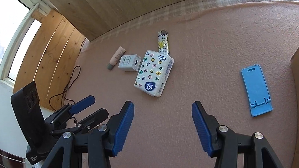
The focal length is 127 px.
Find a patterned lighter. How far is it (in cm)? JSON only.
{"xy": [163, 41], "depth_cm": 27.2}
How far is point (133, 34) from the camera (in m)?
0.359
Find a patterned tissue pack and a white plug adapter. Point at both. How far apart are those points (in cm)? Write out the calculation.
Patterned tissue pack: pixel (154, 73), depth ≈ 22.1 cm
White plug adapter: pixel (130, 62), depth ≈ 27.9 cm
Offset in the image plane ≈ 6.4 cm
Depth offset = 27.9 − 22.1 = 5.8 cm
Straight-line distance = √(offset in the image plane² + depth offset²) = √(6.4² + 5.8²) = 8.6 cm
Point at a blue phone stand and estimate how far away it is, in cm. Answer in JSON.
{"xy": [257, 89], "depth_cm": 15.0}
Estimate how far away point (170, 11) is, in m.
0.327
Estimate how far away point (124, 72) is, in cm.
31.1
